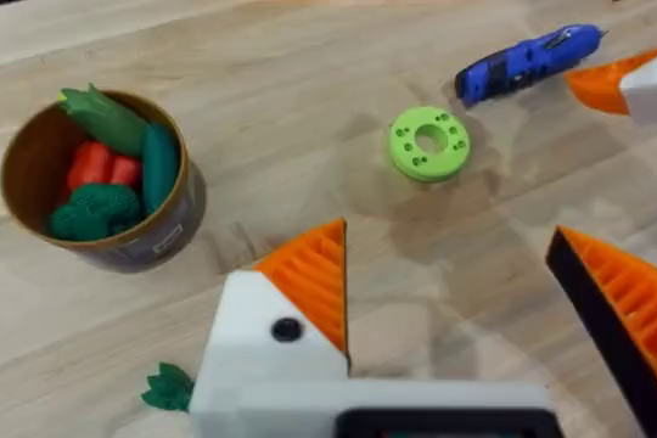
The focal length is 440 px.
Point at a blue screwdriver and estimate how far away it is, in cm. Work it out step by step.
Pixel: (542, 56)
Opposite edges: (522, 42), (538, 80)
Size in the image = sqrt((538 - 522)^2 + (80 - 42)^2) = 41 px
Physical size: about 4.9 cm
Distance = focal length * physical size / size in the image = 440 * 4.9 / 41 = 52.6 cm
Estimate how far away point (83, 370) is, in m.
0.385
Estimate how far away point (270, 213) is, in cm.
45.6
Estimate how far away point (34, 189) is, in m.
0.372
